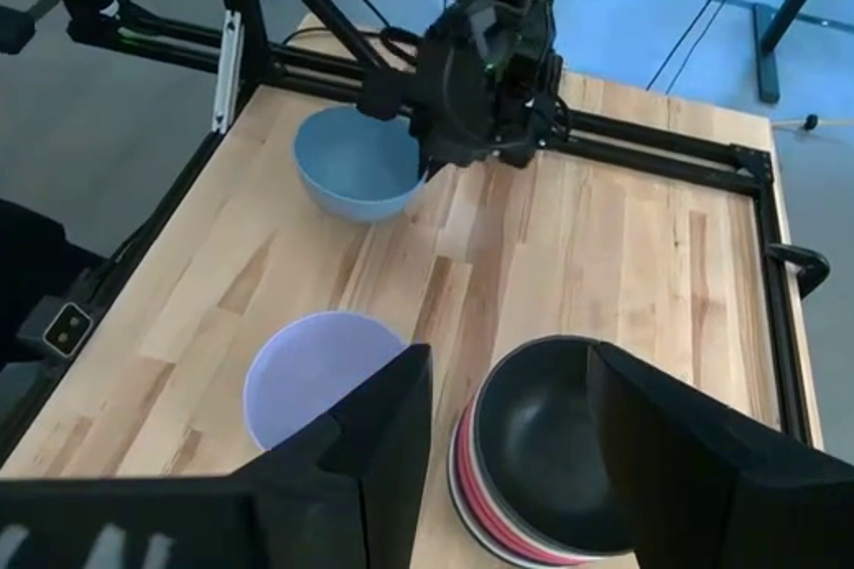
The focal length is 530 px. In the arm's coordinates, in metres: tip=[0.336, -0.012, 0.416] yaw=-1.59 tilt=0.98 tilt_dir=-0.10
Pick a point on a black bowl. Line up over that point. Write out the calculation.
Black bowl: at (560, 510)
Spot straight below the gripper: below the picture
Gap right in the picture ≈ 0.096 m
Gap up in the picture ≈ 0.038 m
Picture right, in the arm's axes = (cos(yaw), sin(yaw)) = (cos(-1.59), sin(-1.59)) = (-0.019, -1.000)
Picture up, in the arm's axes = (-sin(yaw), cos(yaw)) = (1.000, -0.019)
Move = gap right × picture right + gap up × picture up = 0.096 × (-0.019, -1.000) + 0.038 × (1.000, -0.019) = (0.036, -0.097) m
Target = tip + move = (0.336, -0.012) + (0.036, -0.097) = (0.372, -0.109) m
Distance to move = √(0.036² + (-0.097)²) = 0.103 m
Already lined up (within 0.02 m)? 0.103 ≥ 0.02, so no
